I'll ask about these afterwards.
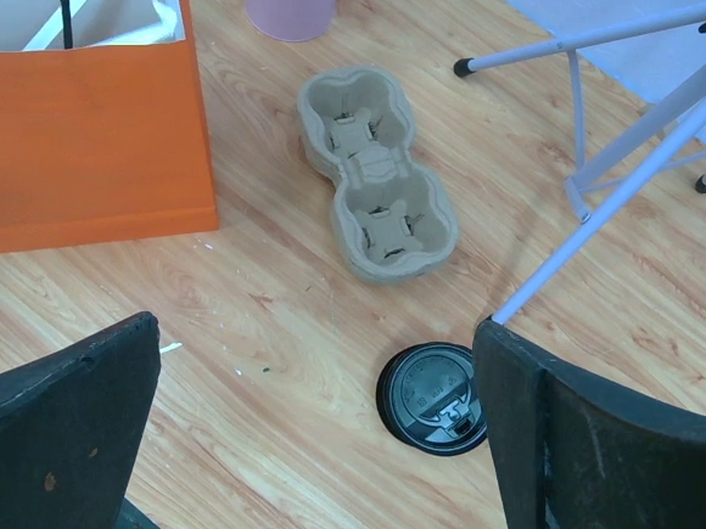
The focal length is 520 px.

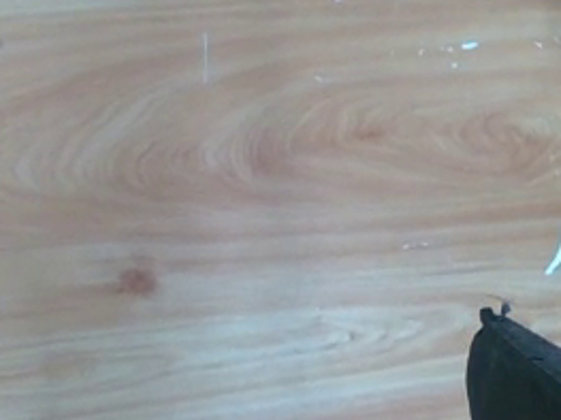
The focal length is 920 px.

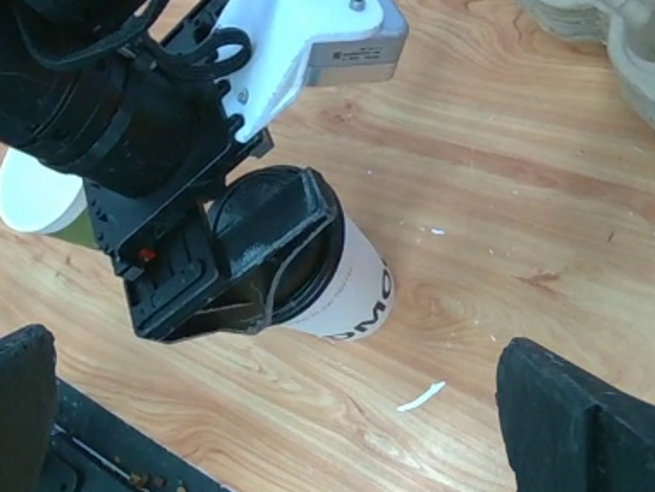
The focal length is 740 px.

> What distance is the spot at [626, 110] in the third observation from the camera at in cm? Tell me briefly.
Roughly 45.3 cm from the viewpoint.
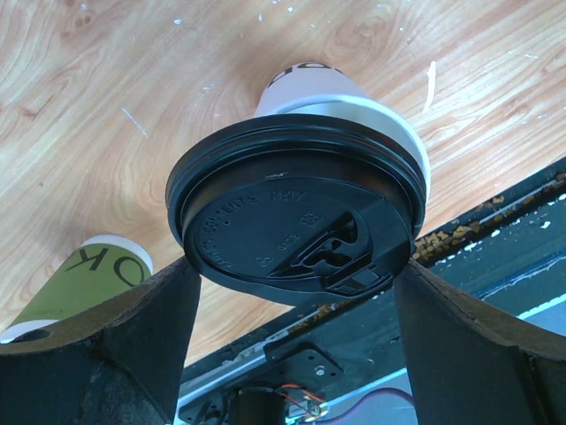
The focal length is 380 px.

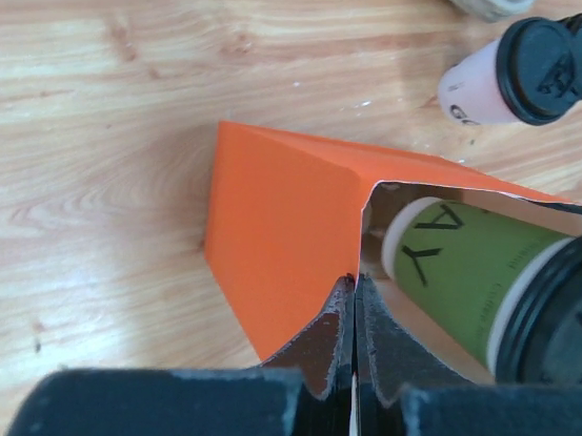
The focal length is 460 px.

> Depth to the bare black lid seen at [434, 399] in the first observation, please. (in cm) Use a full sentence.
The bare black lid seen at [434, 399] in the first observation sits about 44.1 cm away.
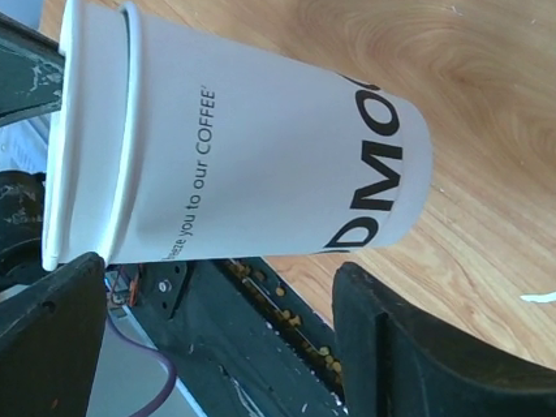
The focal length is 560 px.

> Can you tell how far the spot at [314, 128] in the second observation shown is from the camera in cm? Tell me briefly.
It's about 42.5 cm away.
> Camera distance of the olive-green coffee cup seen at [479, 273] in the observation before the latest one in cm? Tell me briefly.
Estimated at 20.2 cm.
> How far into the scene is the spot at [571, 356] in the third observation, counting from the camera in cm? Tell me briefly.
About 42.2 cm from the camera.
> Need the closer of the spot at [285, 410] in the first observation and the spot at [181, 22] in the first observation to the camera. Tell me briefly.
The spot at [181, 22] in the first observation is closer.
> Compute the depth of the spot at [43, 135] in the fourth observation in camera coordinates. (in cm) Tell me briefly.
That's 26.1 cm.
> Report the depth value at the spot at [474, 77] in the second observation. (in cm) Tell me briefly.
I'd say 45.4 cm.
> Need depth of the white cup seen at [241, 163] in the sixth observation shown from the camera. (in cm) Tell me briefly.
Around 16.1 cm.
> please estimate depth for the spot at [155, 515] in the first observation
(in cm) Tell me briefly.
Estimated at 42.9 cm.
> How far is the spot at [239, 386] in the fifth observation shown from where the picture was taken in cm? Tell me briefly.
That's 3.4 cm.
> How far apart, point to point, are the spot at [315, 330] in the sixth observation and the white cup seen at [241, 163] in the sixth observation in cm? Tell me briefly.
About 25.4 cm apart.
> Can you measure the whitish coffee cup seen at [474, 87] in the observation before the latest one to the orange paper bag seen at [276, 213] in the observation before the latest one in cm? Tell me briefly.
About 26.9 cm apart.
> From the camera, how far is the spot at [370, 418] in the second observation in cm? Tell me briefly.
It's about 41.8 cm away.
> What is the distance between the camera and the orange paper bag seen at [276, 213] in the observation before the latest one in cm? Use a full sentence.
The camera is 22.3 cm from the orange paper bag seen at [276, 213] in the observation before the latest one.
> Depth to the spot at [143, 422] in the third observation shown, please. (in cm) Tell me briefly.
53.9 cm.
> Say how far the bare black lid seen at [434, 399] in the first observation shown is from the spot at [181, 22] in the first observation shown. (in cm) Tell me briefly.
Around 33.5 cm.
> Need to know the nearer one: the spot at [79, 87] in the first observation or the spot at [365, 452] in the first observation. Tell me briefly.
The spot at [79, 87] in the first observation sits closer.
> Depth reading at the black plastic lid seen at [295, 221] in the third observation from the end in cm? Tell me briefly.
Somewhere near 11.7 cm.
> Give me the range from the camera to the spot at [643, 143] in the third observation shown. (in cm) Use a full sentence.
The spot at [643, 143] in the third observation shown sits about 44.2 cm away.
